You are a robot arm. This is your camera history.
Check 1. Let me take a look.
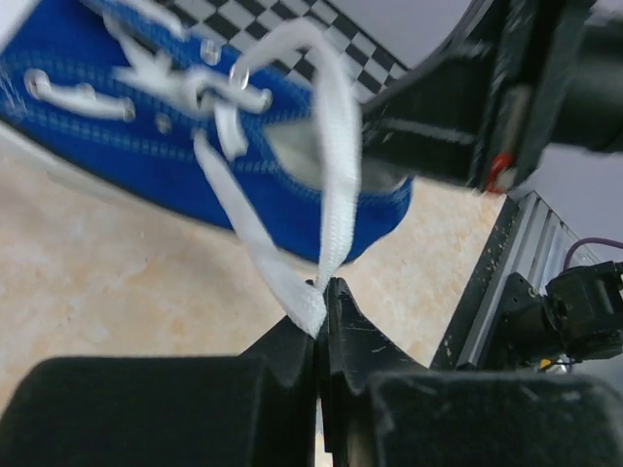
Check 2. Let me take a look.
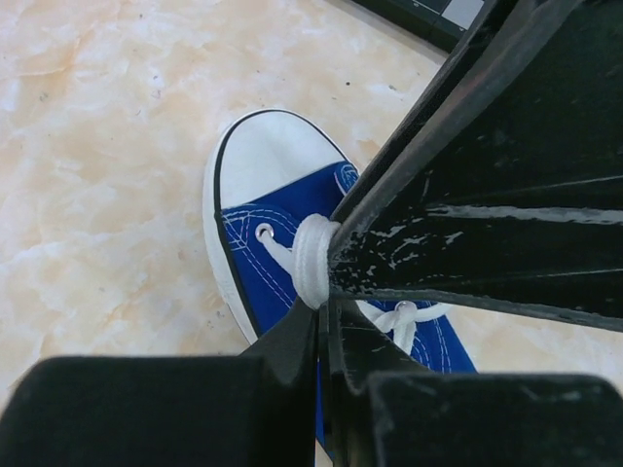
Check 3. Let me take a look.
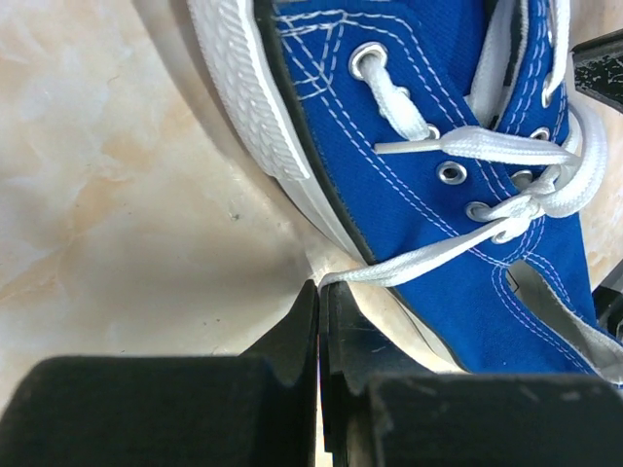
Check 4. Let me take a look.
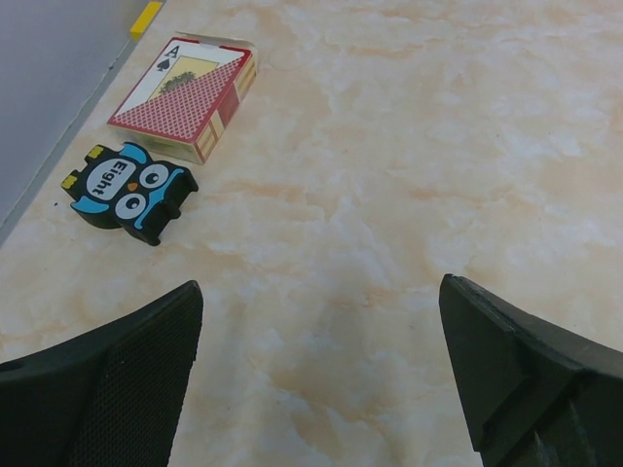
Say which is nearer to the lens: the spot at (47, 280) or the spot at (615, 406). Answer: spot at (615, 406)
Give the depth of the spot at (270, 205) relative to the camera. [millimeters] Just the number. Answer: 259
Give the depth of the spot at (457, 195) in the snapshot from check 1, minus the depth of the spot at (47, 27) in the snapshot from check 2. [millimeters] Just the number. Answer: 320
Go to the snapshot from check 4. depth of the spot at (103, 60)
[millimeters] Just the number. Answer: 391
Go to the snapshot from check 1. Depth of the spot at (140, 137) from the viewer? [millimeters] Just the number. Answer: 196
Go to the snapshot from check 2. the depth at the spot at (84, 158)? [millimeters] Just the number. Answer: 247
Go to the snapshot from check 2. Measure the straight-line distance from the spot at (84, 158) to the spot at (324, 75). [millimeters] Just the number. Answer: 162
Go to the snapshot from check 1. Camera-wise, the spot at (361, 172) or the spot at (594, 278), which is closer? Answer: spot at (361, 172)
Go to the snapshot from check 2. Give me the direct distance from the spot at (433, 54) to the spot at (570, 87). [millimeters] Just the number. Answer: 275
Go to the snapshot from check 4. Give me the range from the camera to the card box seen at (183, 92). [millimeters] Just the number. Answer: 284
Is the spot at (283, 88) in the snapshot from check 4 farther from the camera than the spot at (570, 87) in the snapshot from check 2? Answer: yes
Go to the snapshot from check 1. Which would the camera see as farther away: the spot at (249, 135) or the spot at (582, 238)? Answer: spot at (582, 238)
